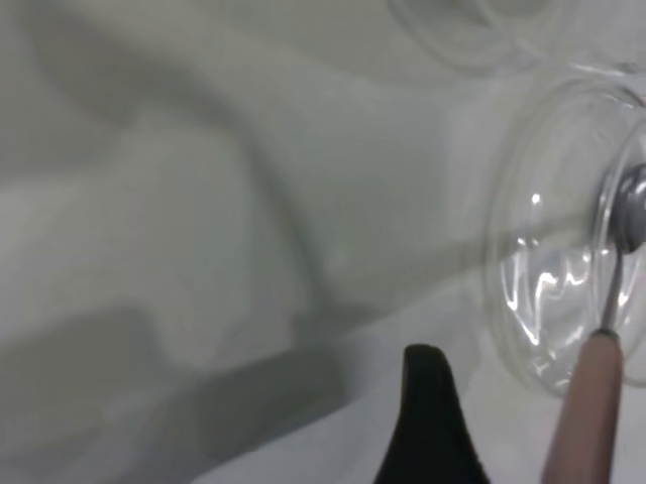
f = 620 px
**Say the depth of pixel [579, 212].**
About 19.2 cm from the camera.

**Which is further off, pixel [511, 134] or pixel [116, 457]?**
Pixel [511, 134] sits farther back.

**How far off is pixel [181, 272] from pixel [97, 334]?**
The distance is about 1.7 cm.

